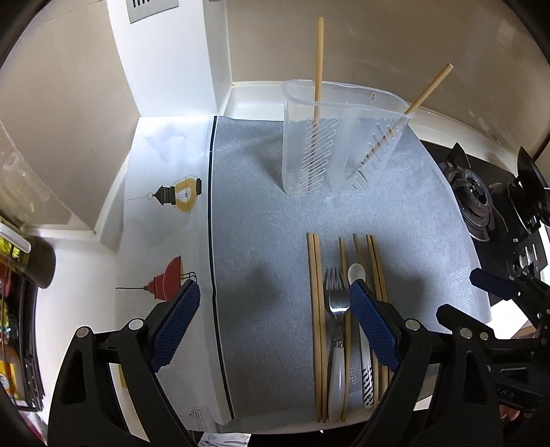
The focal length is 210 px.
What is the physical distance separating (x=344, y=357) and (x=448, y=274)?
198 millimetres

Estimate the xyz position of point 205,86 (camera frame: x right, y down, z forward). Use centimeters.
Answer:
(-10.7, -21.3, 26.2)

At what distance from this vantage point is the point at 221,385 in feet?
0.566

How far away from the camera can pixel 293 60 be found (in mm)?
340

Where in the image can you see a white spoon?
(358, 275)

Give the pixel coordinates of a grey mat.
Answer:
(261, 248)

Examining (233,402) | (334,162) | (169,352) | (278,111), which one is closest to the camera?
(169,352)

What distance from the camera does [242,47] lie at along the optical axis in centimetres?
31.2

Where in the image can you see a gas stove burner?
(474, 203)

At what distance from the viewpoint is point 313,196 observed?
0.999 ft

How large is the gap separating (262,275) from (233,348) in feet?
0.303

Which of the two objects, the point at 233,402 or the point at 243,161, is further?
the point at 243,161

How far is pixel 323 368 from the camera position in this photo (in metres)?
0.192

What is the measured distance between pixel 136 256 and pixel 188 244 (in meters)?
0.079

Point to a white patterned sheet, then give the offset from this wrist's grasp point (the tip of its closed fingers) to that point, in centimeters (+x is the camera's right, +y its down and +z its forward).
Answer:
[168,206], offset (-15.1, -6.1, 14.4)

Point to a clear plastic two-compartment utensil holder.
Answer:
[340,138]

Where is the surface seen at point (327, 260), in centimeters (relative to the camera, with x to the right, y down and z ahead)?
(6.5, 4.5, 25.7)

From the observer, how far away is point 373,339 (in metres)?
0.078

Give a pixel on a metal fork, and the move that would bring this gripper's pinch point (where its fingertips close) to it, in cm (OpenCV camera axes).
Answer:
(336, 309), offset (7.1, 6.3, 9.3)

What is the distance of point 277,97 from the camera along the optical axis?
41.1 centimetres

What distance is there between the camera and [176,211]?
0.902ft

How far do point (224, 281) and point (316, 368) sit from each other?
0.483ft

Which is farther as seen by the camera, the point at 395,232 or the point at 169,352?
the point at 395,232
